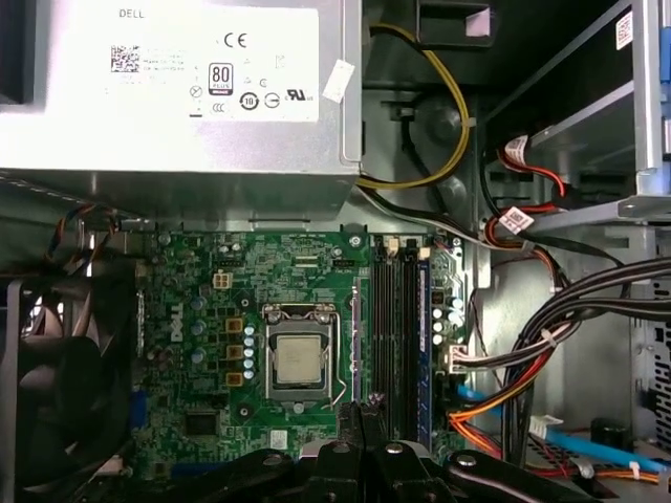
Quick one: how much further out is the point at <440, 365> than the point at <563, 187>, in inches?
Estimated 2.5 inches.
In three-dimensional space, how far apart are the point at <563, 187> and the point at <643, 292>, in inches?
Approximately 6.1 inches.
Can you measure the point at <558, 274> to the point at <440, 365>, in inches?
My estimate is 3.9 inches.
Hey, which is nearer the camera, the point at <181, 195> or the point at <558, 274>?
Pretty sure it's the point at <181, 195>.
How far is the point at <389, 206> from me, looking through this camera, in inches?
Close to 11.3 inches.
